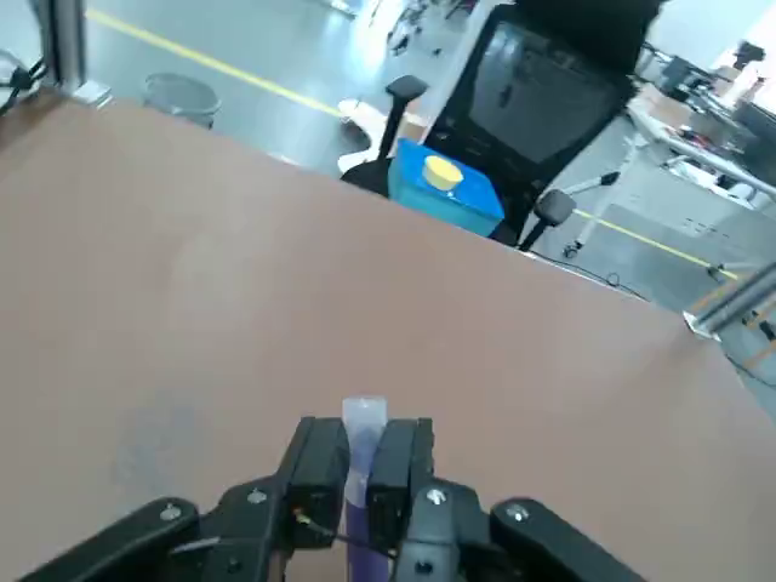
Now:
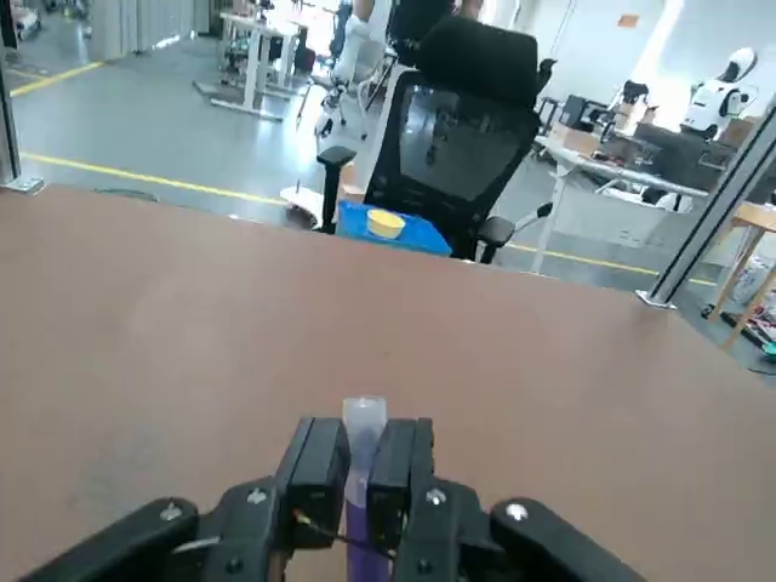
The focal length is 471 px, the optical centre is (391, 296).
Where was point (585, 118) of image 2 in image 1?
[682, 85]
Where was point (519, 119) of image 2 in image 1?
[609, 82]
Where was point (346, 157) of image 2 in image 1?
[416, 92]
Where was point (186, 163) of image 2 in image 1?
[248, 50]
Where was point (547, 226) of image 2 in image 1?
[608, 196]
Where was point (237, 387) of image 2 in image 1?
[270, 366]
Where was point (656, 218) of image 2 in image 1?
[726, 213]
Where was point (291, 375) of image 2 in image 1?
[324, 360]
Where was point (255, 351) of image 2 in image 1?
[293, 327]
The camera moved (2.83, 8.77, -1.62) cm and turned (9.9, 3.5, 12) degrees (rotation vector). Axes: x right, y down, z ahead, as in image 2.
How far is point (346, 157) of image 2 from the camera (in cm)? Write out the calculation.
Match in image 1: (416, 92)
Lens distortion: small
With the camera's turn undone = (416, 92) rotated by (-9.9, -3.5, -12) degrees = (354, 184)
Shift in y = 184 - 157 = 27 px
Pixels from centre = 184 - 296 = -112 px
Depth = (focal length × move down - pixels from centre × move ahead) / shift = (471 × 8.77 - (-112) × (-1.62)) / 27 = (4130.67 - 181.44) / 27 = 3949.23 / 27 = 146.3 cm
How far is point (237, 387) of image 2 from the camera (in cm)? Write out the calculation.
Match in image 1: (270, 366)
Lens distortion: small
With the camera's turn undone = (270, 366) rotated by (-9.9, -3.5, -12) degrees = (260, 483)
Shift in y = 483 - 387 = 96 px
Pixels from centre = 483 - 296 = 187 px
Depth = (focal length × move down - pixels from centre × move ahead) / shift = (471 × 8.77 - 187 × (-1.62)) / 96 = (4130.67 - (-302.94)) / 96 = 4433.61 / 96 = 46.2 cm
